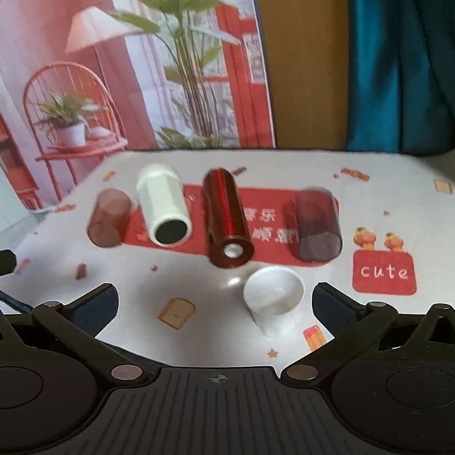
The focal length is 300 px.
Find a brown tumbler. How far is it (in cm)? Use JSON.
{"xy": [112, 208], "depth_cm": 51.0}
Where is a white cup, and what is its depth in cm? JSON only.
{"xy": [274, 291], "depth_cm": 33.6}
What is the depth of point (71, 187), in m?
1.19
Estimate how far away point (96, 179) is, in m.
0.74
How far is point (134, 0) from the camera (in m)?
0.67
